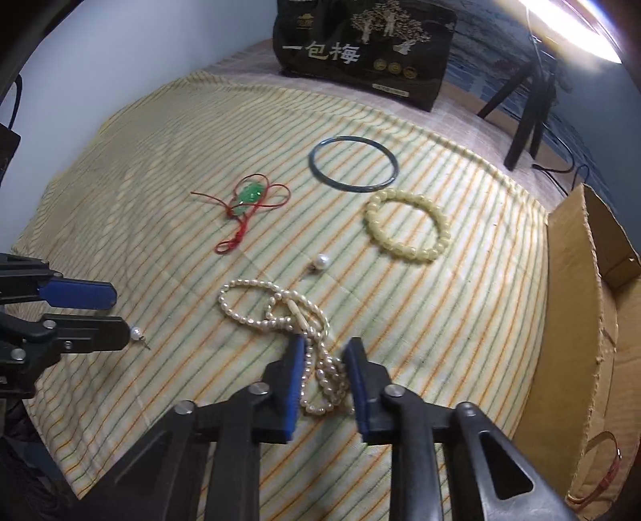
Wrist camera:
Guess how far pixel (371, 185) is from the lens. Measure in inches. Round it. Number only.

7

Tell me the distance from the viewpoint to pixel (364, 207). Measure in inches. Round it. Number only.

6

how about pixel (295, 334), is it farther than 3 inches from the camera

Yes

quick q: pixel (210, 120) farther from cam than pixel (236, 410)?

Yes

Please report the distance between the lens and pixel (449, 211). Measure in inches. Round it. Number only.

6

If I drew a straight line from pixel (483, 287) to pixel (364, 207), how long would it be? Measure in inches. Round it. Number only.

4

Measure pixel (371, 185) to pixel (295, 334), straight line. Measure in inches. Round it. Number only.

5

